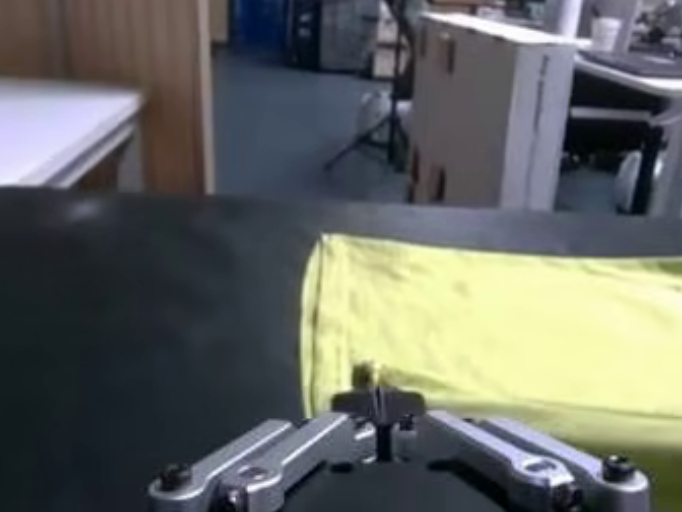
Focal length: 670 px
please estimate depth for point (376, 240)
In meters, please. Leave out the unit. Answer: 0.515
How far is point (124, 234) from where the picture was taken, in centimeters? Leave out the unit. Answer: 52.3
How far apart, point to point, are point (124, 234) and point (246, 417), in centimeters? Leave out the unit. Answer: 24.9
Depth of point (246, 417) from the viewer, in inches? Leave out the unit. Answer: 12.9
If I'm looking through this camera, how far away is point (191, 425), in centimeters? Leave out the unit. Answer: 32.0
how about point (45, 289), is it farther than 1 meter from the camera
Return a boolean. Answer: false
